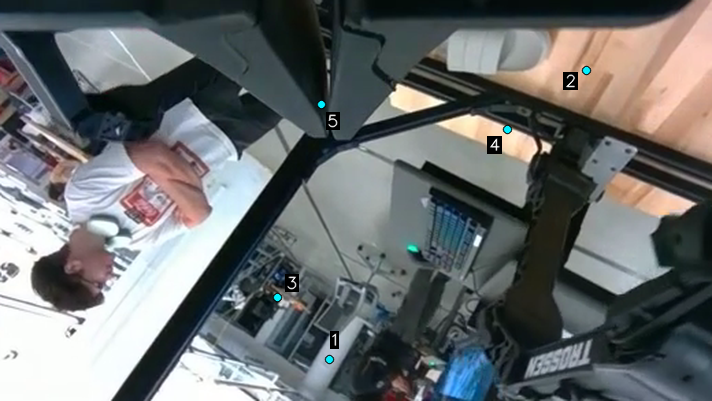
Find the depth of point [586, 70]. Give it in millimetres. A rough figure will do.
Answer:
596 mm.
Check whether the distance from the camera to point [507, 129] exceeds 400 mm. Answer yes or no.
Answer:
Yes.
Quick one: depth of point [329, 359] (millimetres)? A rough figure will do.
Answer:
5088 mm.
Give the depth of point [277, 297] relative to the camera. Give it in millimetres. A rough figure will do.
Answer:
5200 mm.
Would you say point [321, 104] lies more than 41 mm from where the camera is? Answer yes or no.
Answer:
Yes.
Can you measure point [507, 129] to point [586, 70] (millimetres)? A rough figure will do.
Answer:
203 mm.
